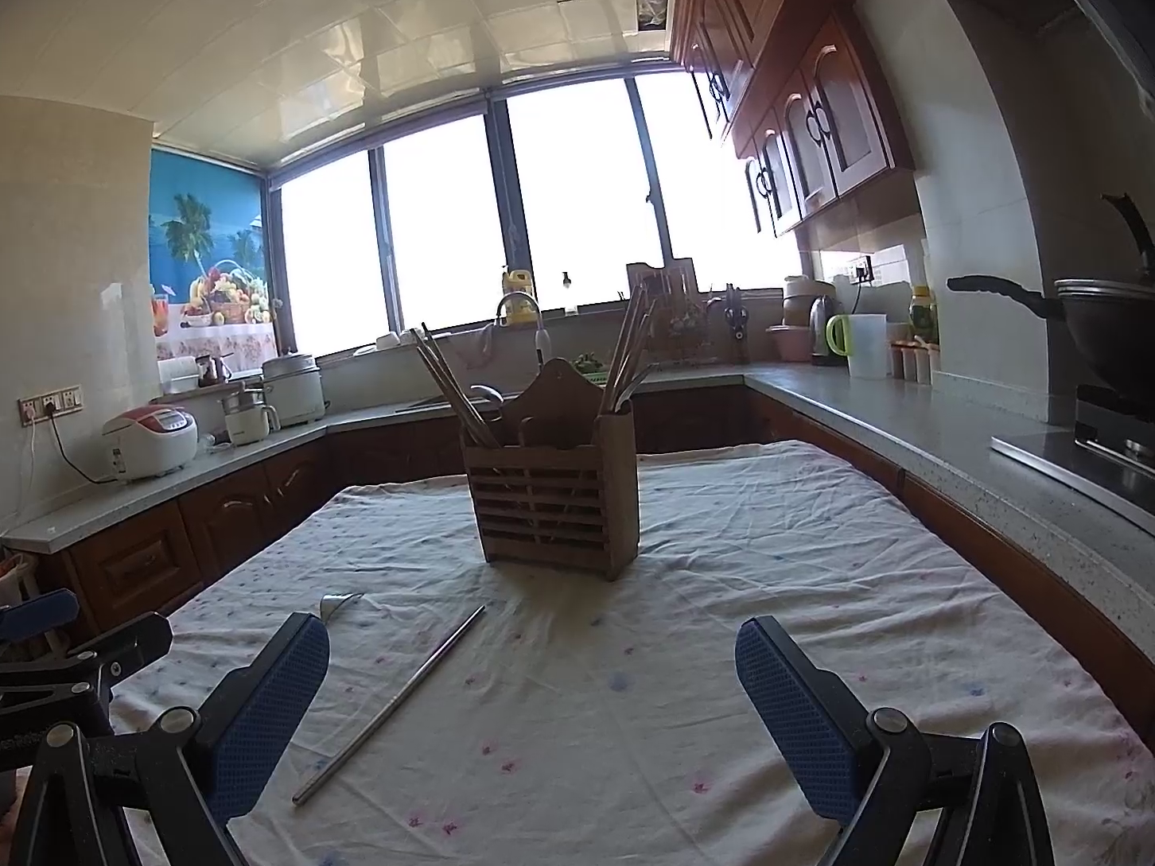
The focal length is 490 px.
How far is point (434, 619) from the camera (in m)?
0.38
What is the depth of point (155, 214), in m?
1.42
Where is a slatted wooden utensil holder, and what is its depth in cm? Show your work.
Position in the image: (547, 504)
Edges: (545, 367), (555, 566)
Span in pixels = √((555 - 545)² + (566 - 367)²) = 199 px
Real span ≈ 18.6 cm
Depth = focal length · real span / span in pixels = 490 · 18.6 / 199 = 45.8 cm
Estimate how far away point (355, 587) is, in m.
0.45
